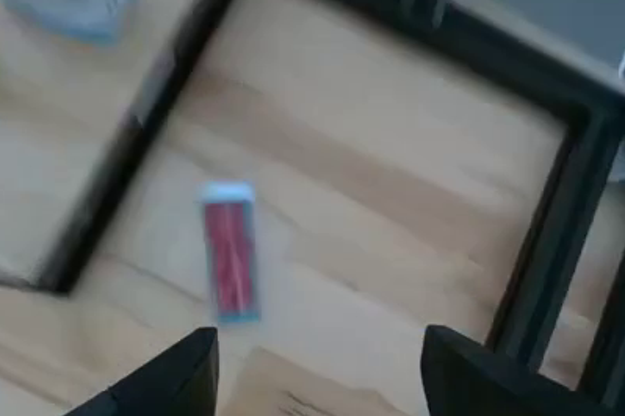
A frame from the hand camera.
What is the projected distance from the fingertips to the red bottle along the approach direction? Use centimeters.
It's 12.8 centimeters.
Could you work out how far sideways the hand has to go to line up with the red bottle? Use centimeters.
3.3 centimeters left, approximately.
